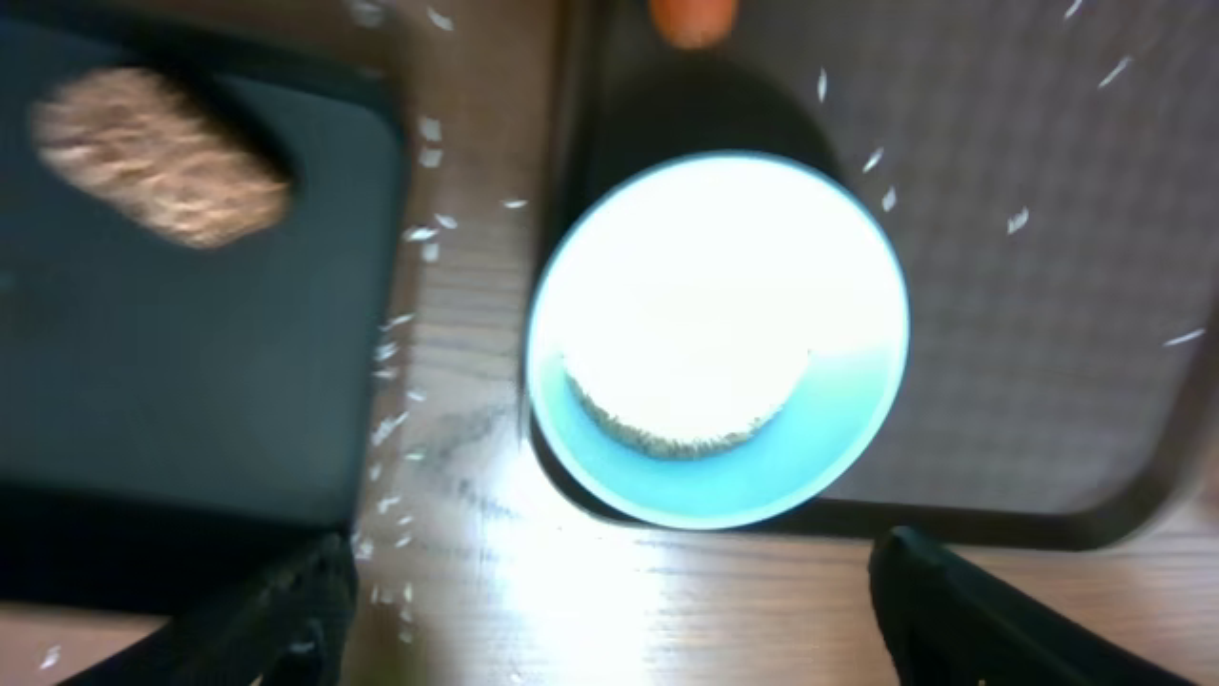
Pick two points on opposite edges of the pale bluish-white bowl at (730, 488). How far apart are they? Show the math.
Physical size: about 12.0 cm
Opposite edges: (717, 153), (717, 526)
Size in the image = 526 - 153 = 373 px
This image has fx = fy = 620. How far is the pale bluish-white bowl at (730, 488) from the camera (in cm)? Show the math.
Depth = focal length * physical size / size in the image = 620 * 12.0 / 373 = 19.9 cm
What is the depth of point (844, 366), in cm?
21.5
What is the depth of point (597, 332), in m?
0.22
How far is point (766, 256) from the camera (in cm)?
21.4
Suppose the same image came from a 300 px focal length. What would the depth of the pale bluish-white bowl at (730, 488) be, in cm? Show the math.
Depth = focal length * physical size / size in the image = 300 * 12.0 / 373 = 9.7 cm
